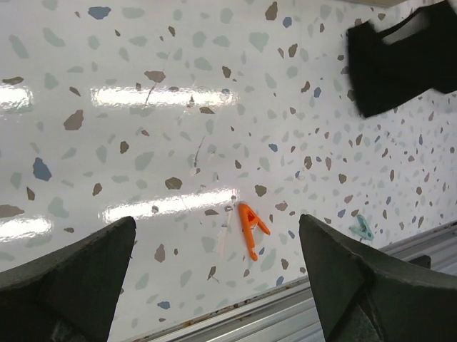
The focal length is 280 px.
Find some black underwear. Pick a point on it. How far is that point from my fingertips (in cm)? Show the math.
Where the fingertips would meet: pixel (217, 219), depth ≈ 14.8 cm
Black underwear: pixel (400, 60), depth ≈ 38.6 cm
Forward = object depth - fingertip depth = 38.6 - 14.8 = 23.8 cm
Right of the fingertips ≈ 24.3 cm
Down from the fingertips ≈ -18.2 cm
Distance = √(forward² + right² + down²) = √(23.8² + 24.3² + (-18.2)²) = 38.6 cm
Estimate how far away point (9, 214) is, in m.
0.24
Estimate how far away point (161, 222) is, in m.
0.31
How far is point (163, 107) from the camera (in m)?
0.29
